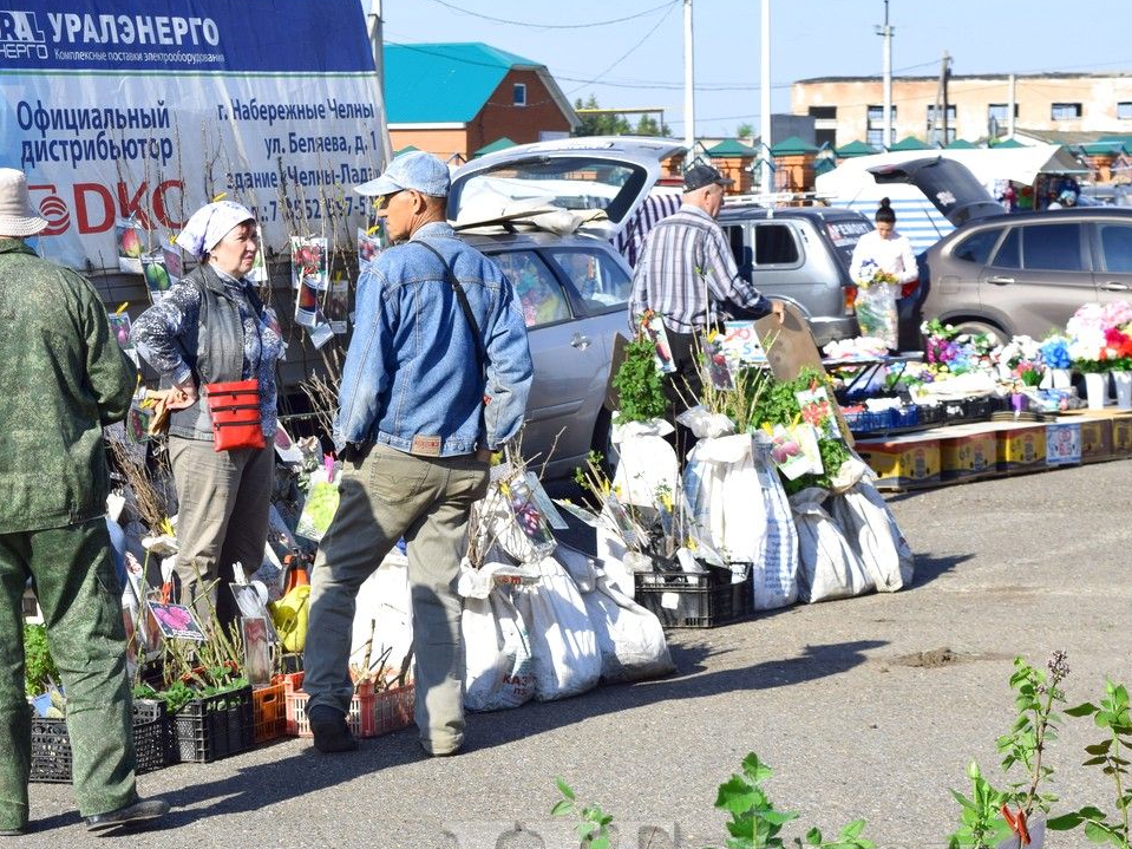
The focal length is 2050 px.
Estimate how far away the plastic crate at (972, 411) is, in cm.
1428.9
